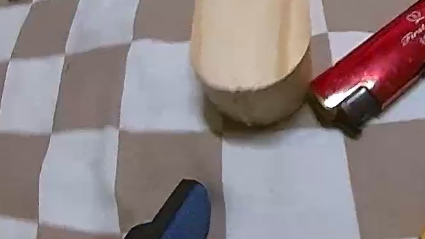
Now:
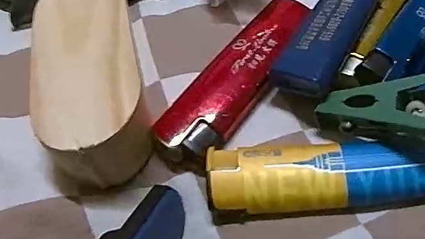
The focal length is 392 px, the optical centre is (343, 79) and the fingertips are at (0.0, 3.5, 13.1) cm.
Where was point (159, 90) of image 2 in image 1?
[325, 44]
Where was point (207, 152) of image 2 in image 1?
[362, 118]
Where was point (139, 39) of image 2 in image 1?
out of view
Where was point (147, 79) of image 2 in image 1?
[314, 29]
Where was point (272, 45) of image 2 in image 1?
out of view
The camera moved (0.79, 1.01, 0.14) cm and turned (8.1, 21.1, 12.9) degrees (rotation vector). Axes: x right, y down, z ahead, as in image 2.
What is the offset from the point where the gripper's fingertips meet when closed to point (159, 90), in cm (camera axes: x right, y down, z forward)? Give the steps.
Same point in image 1: (325, 44)
Lens distortion: large, but it has little effect on this depth
With the camera's turn undone = (325, 44) rotated by (-8.1, -21.1, -12.9) degrees = (170, 122)
Parallax in y = 122 − 90 = 32 px
Pixels from centre = 122 − 79 = 43 px
Depth = (focal length × move down − pixels from centre × move ahead) ÷ parallax = (392 × 1.01 − 43 × 0.14) ÷ 32 = (395.92 − 6.02) ÷ 32 = 389.9 ÷ 32 = 12.2 cm
Right of the camera ≈ -6.2 cm
Down from the camera ≈ 0.4 cm
Offset = (right, down, depth) − fingertips = (-6.2, 0.4, 12.2) − (0.0, 3.5, 13.1) = (-6.2, -3.1, -0.9) cm
If I closed now, would that point be between the fingertips? no
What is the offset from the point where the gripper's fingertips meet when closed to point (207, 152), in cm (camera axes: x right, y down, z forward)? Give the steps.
Same point in image 1: (362, 118)
Lens distortion: too large to triangulate
Depth ≈ 11.2 cm
Right of the camera ≈ -4.1 cm
Down from the camera ≈ 2.2 cm
Offset = (right, down, depth) − fingertips = (-4.1, 2.2, 11.2) − (0.0, 3.5, 13.1) = (-4.1, -1.3, -1.9) cm
If I closed now, would that point be between the fingertips? maybe
